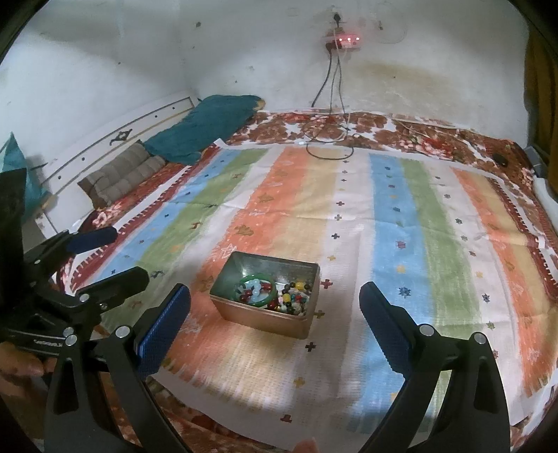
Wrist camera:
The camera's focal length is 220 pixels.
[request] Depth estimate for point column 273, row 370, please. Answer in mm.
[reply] Looks like 241 millimeters.
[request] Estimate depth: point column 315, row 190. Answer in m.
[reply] Close to 0.564 meters.
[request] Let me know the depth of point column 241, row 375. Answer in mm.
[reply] About 235 millimeters.
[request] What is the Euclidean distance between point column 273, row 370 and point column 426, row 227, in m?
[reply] Straight line: 0.424 meters.
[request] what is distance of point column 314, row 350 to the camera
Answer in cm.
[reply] 26.2 centimeters from the camera.
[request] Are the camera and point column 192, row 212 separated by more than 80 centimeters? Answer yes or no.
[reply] no
